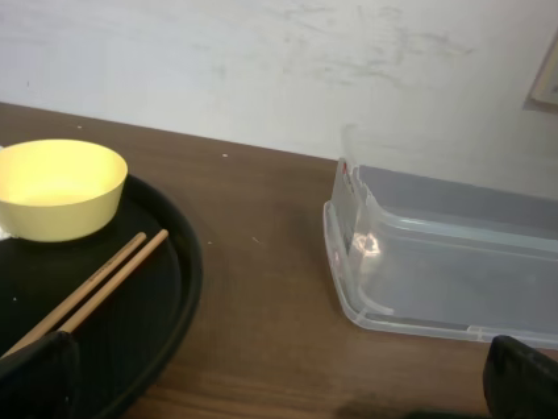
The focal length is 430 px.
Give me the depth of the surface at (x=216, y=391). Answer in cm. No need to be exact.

27 centimetres

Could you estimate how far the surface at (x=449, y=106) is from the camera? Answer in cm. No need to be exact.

59 centimetres

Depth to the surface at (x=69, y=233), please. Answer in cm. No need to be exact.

35 centimetres

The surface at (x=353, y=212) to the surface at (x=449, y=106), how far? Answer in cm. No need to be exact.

34 centimetres

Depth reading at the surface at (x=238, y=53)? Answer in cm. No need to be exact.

56 centimetres

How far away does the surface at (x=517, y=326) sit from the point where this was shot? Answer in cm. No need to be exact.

35 centimetres

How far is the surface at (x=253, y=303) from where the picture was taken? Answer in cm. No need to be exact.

35 centimetres

